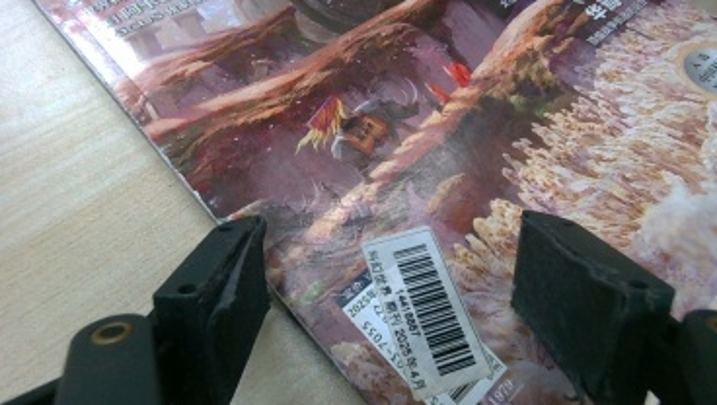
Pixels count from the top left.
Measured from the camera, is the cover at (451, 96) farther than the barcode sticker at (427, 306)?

yes

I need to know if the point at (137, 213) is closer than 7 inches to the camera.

yes

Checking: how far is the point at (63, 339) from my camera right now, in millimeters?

100

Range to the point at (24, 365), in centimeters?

9.7

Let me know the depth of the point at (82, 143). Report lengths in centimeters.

12.9

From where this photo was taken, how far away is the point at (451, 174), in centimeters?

12.6

